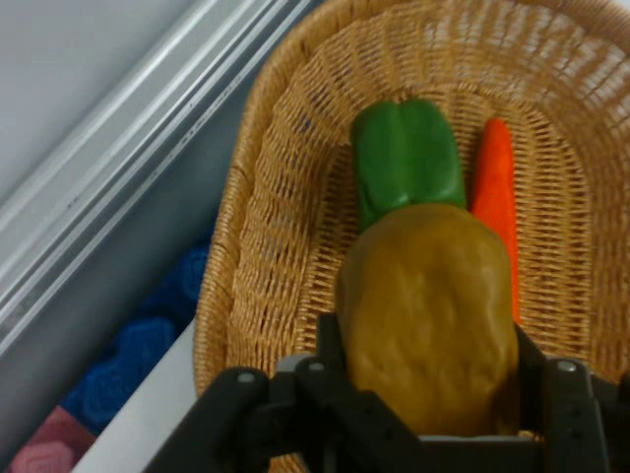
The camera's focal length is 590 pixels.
is the point at <607, 103> further away than 5.9 inches from cam
A) No
B) Yes
B
Tell me how far into the scene the point at <385, 431> sits, measured from the camera.
A) 0.9 inches
B) 2.0 inches
C) 4.1 inches
D) 8.5 inches
C
In the actual world, the point at <296, 324> is how far from the point at <607, 103>?
A) 5.2 inches
B) 9.2 inches
B
Determine the distance from the point at <416, 143> to the point at <385, 431>.
A) 57.1 inches
B) 9.6 inches
C) 31.5 inches
D) 17.4 inches
B
